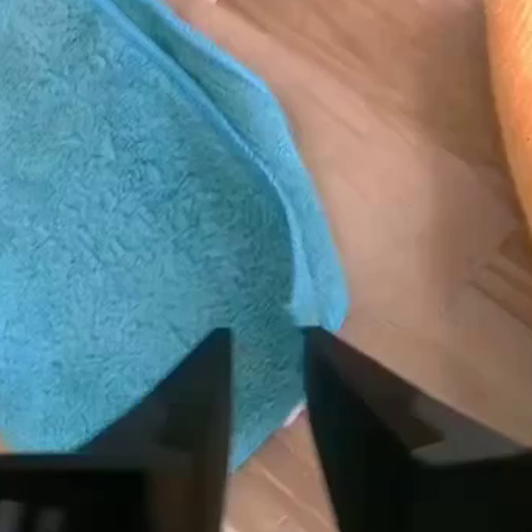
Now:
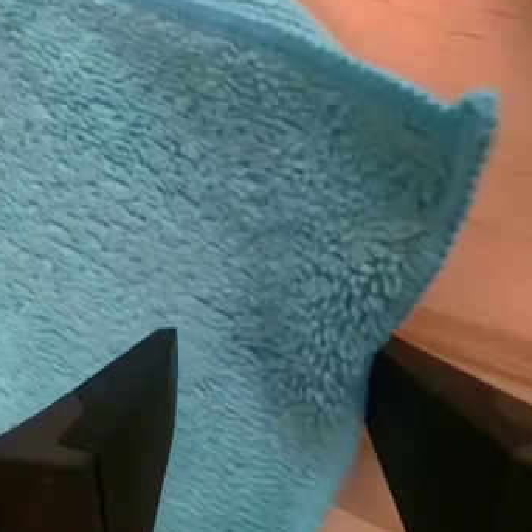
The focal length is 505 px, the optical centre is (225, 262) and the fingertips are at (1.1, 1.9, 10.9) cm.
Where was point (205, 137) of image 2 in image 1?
[219, 225]
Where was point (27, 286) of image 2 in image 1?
[45, 264]
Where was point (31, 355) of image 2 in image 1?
[27, 315]
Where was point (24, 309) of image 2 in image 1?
[35, 280]
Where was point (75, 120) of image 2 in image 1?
[132, 168]
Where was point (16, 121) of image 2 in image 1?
[88, 147]
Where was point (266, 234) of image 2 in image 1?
[233, 305]
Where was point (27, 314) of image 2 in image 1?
[36, 284]
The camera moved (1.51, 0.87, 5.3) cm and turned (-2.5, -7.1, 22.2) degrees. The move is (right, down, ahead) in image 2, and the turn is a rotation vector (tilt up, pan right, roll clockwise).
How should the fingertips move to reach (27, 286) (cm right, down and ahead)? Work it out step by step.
Same point in image 1: (45, 264)
Lens distortion: small
Without the rotation = (45, 264) rotated by (2.5, 7.1, -22.2) degrees = (121, 297)
Disparity in x = 121 − 27 = 94 px
Pixels from centre = 121 − 225 = -104 px
Depth = (focal length × move right − pixels from centre × move ahead) ÷ disparity = (505 × 1.51 − (-104) × 5.3) ÷ 94 = (762.55 − (-551.2)) ÷ 94 = 1313.75 ÷ 94 = 14.0 cm
Right of the camera = (x − centre x) × depth ÷ focal length = (27 − 225) × 14.0 ÷ 505 = -5.5 cm
Down from the camera = (y − centre y) × depth ÷ focal length = (286 − 262) × 14.0 ÷ 505 = 0.7 cm
Offset = (right, down, depth) − fingertips = (-5.5, 0.7, 14.0) − (1.1, 1.9, 10.9) = (-6.6, -1.2, 3.1) cm
Between the fingers? no
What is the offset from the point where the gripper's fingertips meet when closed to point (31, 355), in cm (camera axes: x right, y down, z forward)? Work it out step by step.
Same point in image 1: (27, 315)
Lens distortion: small
Without the rotation = (27, 315) rotated by (2.5, 7.1, -22.2) degrees = (124, 348)
Disparity in x = 124 − 31 = 93 px
Pixels from centre = 124 − 225 = -101 px
Depth = (focal length × move right − pixels from centre × move ahead) ÷ disparity = (505 × 1.51 − (-101) × 5.3) ÷ 93 = (762.55 − (-535.3)) ÷ 93 = 1297.85 ÷ 93 = 14.0 cm
Right of the camera = (x − centre x) × depth ÷ focal length = (31 − 225) × 14.0 ÷ 505 = -5.4 cm
Down from the camera = (y − centre y) × depth ÷ focal length = (355 − 262) × 14.0 ÷ 505 = 2.6 cm
Offset = (right, down, depth) − fingertips = (-5.4, 2.6, 14.0) − (1.1, 1.9, 10.9) = (-6.5, 0.7, 3.1) cm
Between the fingers? no
